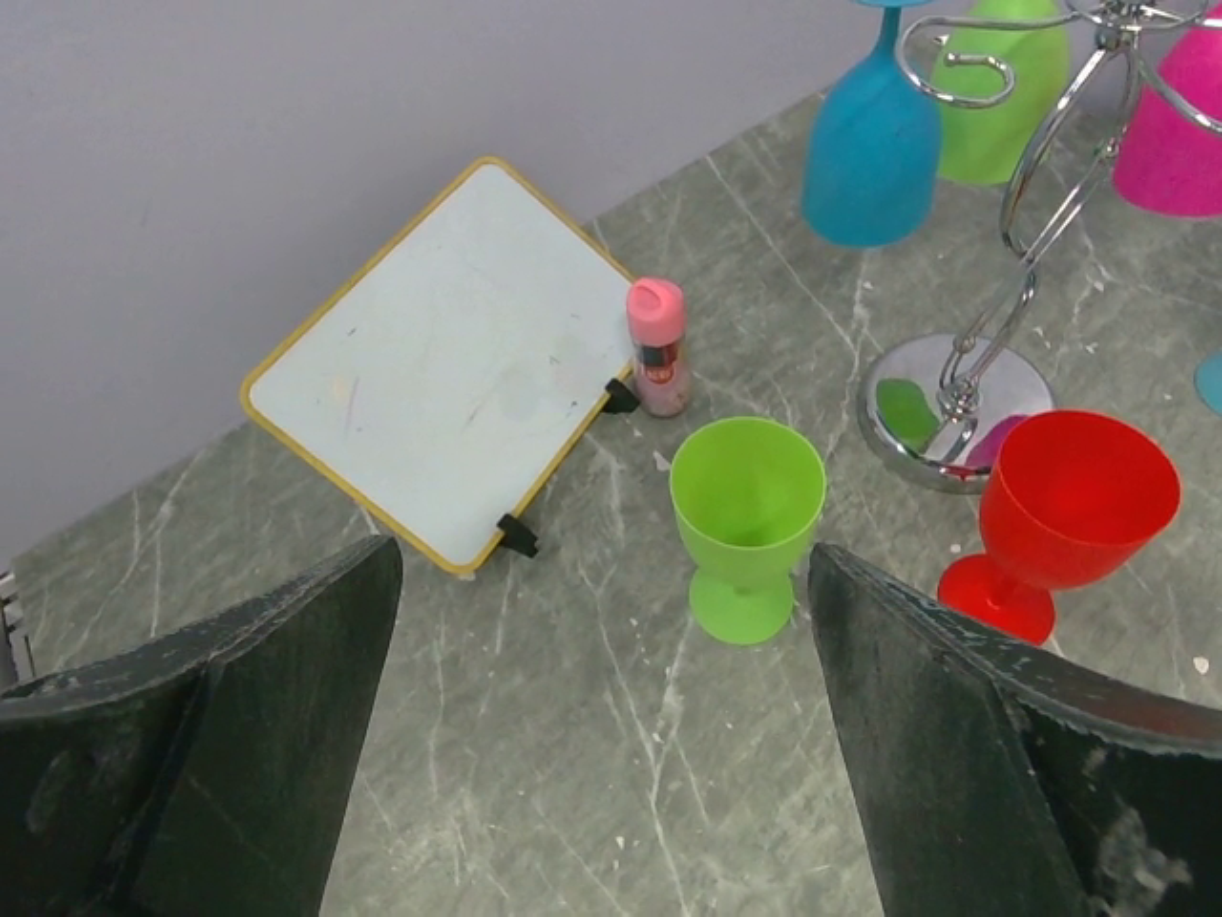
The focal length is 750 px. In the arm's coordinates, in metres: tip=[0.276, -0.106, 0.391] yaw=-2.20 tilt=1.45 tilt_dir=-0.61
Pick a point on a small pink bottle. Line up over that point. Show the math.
Small pink bottle: pixel (655, 300)
Going straight down, the gripper lands at: (695, 824)
Gap right in the picture: about -0.007 m
Gap up in the picture: about 0.320 m
Picture right, in the arm's axes = (cos(yaw), sin(yaw)) = (cos(-2.20), sin(-2.20)) = (-0.589, -0.808)
Picture up, in the arm's axes = (-sin(yaw), cos(yaw)) = (0.808, -0.589)
Move = gap right * picture right + gap up * picture up = -0.007 * (-0.589, -0.808) + 0.320 * (0.808, -0.589) = (0.263, -0.183) m
Goal = tip + move = (0.276, -0.106) + (0.263, -0.183) = (0.539, -0.289) m
Distance to move = sqrt(0.263^2 + (-0.183)^2) = 0.320 m
Lined up to begin with (within 0.02 m)? 0.320 >= 0.02, so no
